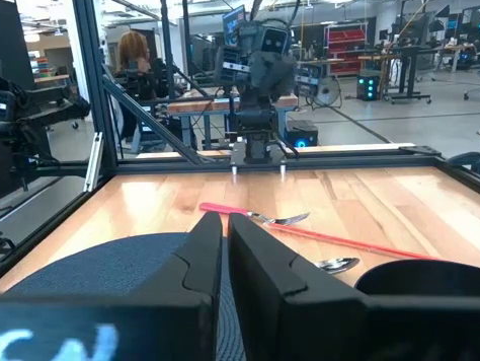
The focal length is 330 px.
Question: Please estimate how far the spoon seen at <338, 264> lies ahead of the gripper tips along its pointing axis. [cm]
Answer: About 26.6 cm.

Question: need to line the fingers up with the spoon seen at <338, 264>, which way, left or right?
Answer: Confirmed: right.

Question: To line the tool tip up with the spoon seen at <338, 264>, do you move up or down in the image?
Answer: Should be down.

